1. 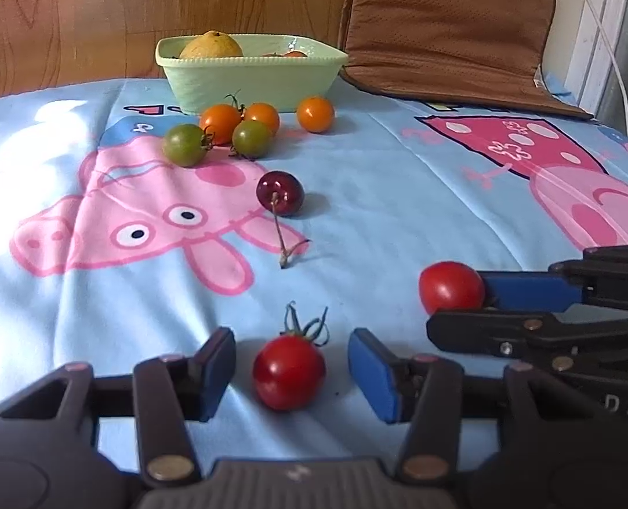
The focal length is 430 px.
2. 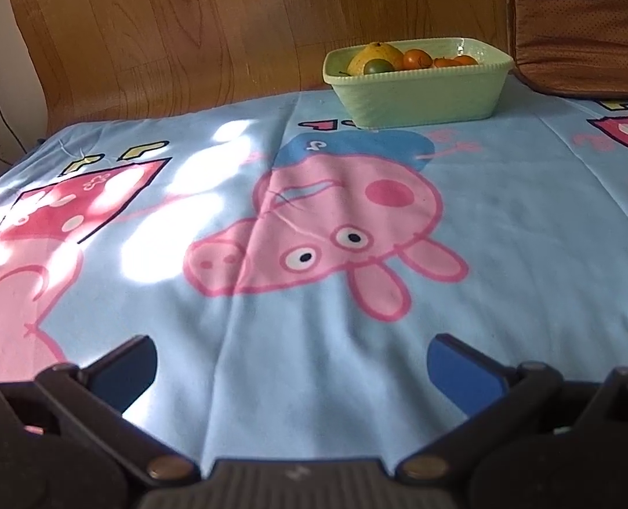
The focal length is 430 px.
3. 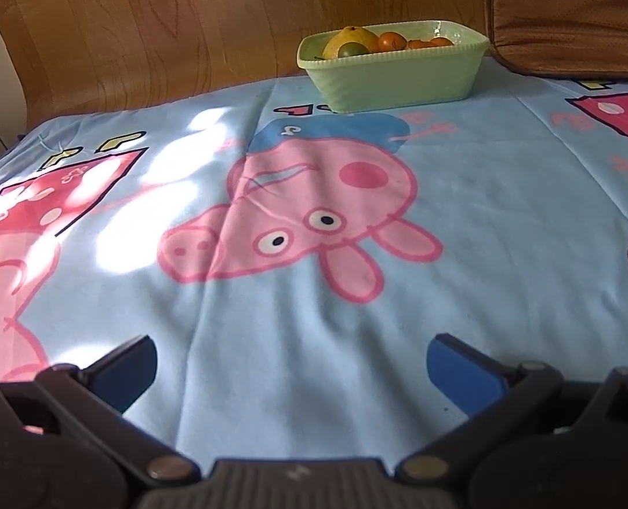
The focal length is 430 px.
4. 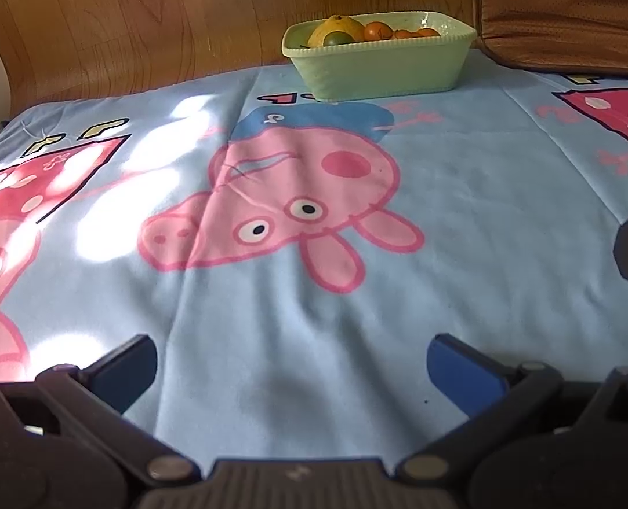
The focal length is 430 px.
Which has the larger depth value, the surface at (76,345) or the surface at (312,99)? the surface at (312,99)
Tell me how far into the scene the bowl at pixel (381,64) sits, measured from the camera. about 32.9 centimetres
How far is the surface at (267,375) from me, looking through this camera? about 17.0 centimetres
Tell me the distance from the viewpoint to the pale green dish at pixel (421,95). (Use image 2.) about 33.9 centimetres
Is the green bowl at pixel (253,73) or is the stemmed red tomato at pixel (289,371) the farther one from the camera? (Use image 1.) the green bowl
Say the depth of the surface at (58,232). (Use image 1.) about 20.4 centimetres
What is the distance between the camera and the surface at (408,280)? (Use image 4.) about 19.5 centimetres
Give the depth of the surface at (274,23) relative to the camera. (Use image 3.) about 49.8 centimetres
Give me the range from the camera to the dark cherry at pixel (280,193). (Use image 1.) about 23.1 centimetres
